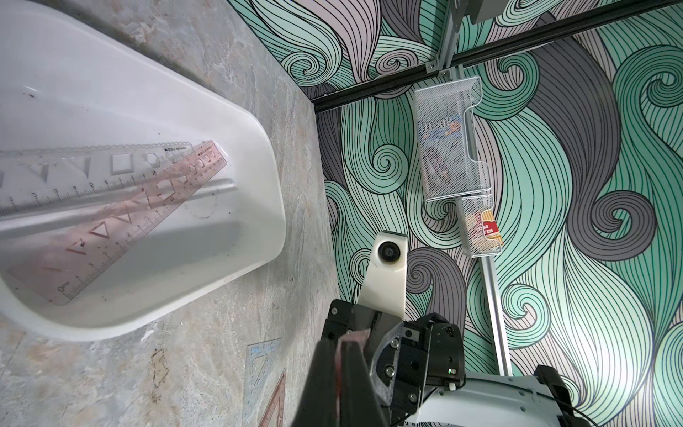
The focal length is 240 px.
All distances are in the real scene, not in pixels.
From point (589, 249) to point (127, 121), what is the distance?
34.50 inches

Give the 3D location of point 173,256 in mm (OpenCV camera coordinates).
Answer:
(-157, 34, 230)

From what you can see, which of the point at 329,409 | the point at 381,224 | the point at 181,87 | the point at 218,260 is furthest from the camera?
the point at 381,224

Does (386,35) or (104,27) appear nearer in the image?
(104,27)

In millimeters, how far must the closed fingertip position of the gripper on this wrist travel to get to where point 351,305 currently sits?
161

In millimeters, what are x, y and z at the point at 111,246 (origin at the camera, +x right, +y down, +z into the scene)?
(-174, 21, 184)

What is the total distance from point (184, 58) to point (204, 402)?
354 mm

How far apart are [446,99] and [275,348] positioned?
2.153 ft

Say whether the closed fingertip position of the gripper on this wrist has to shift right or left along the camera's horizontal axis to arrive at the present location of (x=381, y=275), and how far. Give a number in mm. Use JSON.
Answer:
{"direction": "right", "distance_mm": 48}

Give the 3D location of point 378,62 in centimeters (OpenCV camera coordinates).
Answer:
(11.4, -40.0, 65.8)

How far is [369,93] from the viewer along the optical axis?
0.73 metres

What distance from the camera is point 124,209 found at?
0.20 m

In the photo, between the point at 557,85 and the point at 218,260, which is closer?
the point at 218,260

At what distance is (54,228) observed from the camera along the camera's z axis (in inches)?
6.14

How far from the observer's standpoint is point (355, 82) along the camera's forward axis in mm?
718

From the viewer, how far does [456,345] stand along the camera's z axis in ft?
0.92

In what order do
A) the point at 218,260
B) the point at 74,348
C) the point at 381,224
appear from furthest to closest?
the point at 381,224
the point at 218,260
the point at 74,348

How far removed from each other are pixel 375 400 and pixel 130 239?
22.6cm

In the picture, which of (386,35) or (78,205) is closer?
(78,205)

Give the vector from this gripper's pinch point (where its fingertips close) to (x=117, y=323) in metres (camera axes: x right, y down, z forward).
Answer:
(-0.120, 0.003, 0.035)

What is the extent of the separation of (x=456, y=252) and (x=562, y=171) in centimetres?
30.8

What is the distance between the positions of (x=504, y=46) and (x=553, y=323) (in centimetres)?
66.9

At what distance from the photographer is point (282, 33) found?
0.50 meters

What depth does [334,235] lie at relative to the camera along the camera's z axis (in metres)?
0.77

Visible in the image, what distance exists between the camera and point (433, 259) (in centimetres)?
70.1

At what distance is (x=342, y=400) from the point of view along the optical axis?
0.07 m

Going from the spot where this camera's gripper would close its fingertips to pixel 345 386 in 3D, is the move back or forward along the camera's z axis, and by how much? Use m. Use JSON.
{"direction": "back", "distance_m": 0.025}
